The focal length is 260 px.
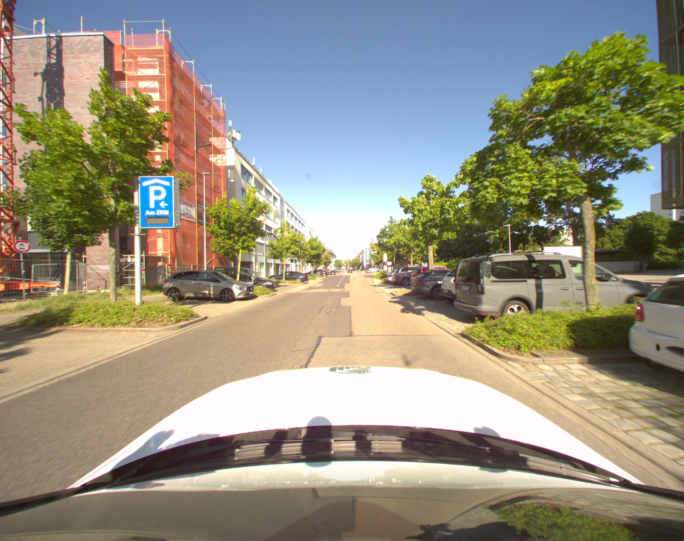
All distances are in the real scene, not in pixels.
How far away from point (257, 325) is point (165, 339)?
209cm

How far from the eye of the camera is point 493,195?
469 cm

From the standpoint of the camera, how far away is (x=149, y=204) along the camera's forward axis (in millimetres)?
7573

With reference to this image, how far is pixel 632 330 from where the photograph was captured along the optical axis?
3.52 m

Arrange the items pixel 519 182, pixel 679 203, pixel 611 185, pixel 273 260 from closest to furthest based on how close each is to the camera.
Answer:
pixel 519 182 < pixel 611 185 < pixel 679 203 < pixel 273 260

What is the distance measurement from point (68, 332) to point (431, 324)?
9.16 metres

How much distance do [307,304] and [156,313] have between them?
5.36m

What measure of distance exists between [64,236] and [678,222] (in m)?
55.0

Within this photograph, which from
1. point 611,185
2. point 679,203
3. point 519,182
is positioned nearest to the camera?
point 519,182

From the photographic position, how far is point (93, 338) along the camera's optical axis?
598 centimetres

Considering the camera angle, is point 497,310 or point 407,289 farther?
point 407,289

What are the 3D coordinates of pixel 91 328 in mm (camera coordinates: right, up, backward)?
(-6627, -1525, -6632)

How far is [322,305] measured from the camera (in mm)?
10614

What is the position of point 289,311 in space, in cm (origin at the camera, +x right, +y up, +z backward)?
(-210, -151, -929)

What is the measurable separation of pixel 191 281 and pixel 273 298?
13.5ft

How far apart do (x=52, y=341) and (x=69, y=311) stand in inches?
72.1

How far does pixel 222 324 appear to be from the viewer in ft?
24.6

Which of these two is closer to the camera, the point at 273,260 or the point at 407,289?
the point at 407,289

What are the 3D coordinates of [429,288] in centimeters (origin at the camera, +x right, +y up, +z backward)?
(388, -91, -1201)

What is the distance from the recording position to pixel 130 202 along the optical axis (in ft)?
26.4

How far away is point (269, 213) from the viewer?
54.3 feet

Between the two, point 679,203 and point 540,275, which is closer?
point 540,275

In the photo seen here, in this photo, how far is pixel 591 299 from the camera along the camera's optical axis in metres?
5.13
